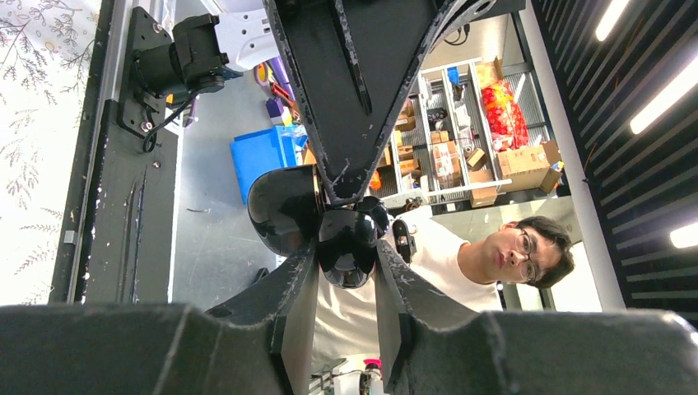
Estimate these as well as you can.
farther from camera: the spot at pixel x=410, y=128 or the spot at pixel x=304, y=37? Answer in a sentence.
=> The spot at pixel x=410, y=128 is more distant.
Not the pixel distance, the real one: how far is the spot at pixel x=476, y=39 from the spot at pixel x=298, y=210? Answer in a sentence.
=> My estimate is 471.2 cm.
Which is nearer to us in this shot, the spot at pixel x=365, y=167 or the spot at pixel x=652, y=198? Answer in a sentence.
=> It's the spot at pixel x=365, y=167.
